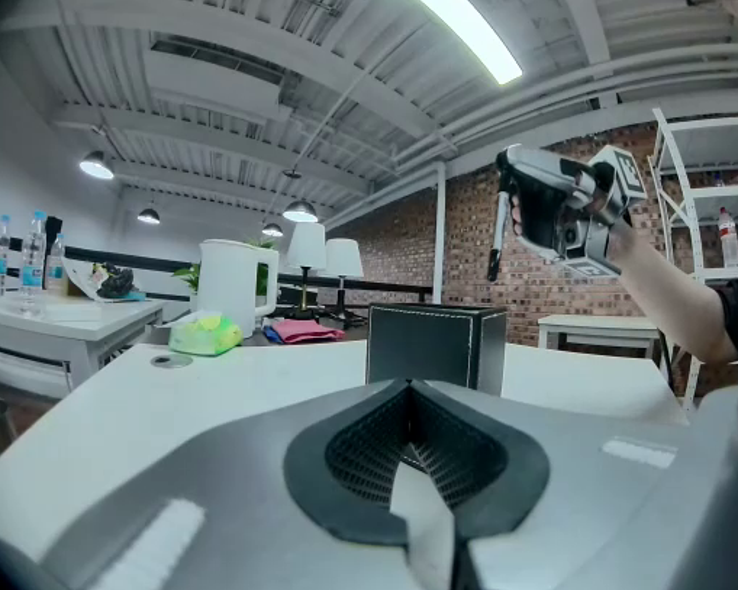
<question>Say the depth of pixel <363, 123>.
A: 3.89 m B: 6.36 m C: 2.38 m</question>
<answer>C</answer>
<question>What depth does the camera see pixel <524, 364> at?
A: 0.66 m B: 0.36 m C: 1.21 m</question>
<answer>B</answer>
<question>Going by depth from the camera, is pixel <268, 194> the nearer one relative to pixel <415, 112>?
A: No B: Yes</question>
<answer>A</answer>
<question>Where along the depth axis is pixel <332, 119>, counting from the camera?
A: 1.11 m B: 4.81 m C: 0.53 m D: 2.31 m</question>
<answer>D</answer>
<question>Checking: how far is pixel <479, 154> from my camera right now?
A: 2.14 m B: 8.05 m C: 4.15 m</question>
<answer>A</answer>
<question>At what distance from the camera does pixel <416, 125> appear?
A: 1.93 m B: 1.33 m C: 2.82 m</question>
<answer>A</answer>
